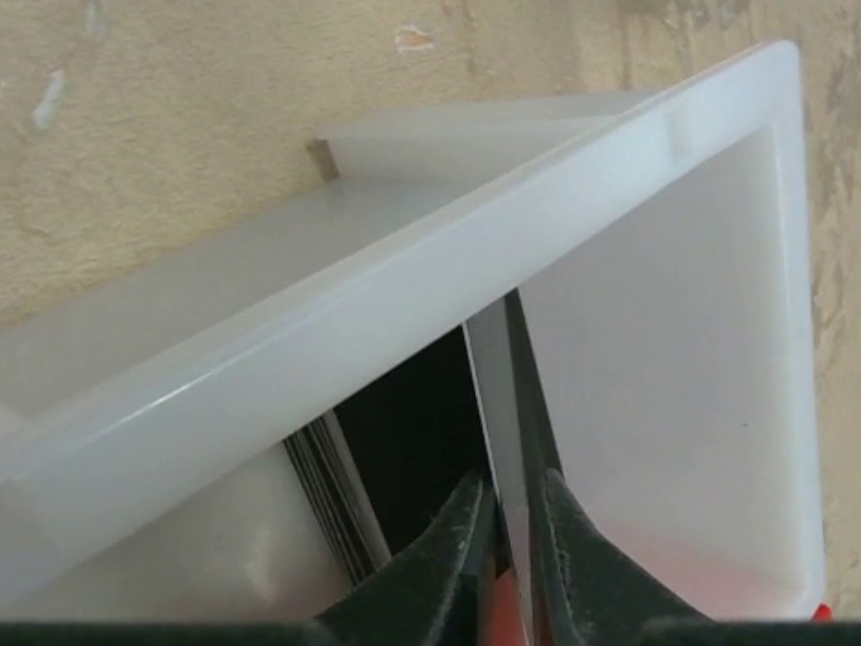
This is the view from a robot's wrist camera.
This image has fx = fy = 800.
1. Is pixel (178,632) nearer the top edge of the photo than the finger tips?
no
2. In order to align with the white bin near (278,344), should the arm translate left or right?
left
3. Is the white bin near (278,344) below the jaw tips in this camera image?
no
